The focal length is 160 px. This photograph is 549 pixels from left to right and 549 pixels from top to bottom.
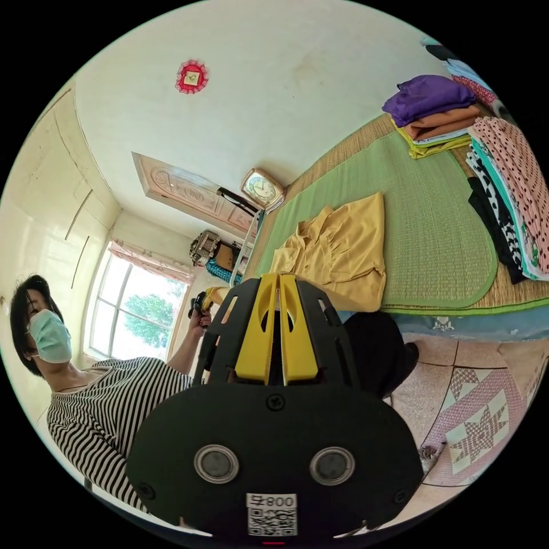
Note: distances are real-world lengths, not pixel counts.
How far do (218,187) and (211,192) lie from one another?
172 mm

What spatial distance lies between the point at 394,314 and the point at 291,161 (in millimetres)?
1044

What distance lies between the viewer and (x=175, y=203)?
1.75 metres

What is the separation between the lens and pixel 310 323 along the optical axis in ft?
0.26

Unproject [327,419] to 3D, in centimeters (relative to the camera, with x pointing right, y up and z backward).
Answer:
(1.6, -4.6, -3.9)

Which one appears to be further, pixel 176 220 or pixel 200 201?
pixel 176 220

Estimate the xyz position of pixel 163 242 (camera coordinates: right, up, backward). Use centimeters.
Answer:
(-205.3, 64.0, -241.7)

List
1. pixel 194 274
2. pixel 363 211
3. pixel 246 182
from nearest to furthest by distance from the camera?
pixel 363 211 < pixel 246 182 < pixel 194 274

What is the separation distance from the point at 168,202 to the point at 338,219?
2.20 metres

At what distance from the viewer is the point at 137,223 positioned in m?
2.15

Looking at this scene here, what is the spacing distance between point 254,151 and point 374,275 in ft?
3.45

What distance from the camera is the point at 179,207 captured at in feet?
5.86

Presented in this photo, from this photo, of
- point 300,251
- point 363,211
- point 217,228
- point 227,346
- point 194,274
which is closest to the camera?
point 227,346

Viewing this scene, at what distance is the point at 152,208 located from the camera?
1930mm

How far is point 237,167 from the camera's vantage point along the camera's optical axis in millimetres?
1020

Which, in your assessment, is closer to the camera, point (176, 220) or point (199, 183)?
point (199, 183)

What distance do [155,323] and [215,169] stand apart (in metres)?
2.83

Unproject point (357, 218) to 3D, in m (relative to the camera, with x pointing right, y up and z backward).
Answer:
(0.242, 0.181, -0.433)

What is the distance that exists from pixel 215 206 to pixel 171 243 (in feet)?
4.67

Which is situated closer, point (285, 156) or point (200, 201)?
point (285, 156)

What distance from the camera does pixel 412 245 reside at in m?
0.26

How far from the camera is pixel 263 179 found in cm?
102.9

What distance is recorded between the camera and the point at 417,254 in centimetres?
24.9
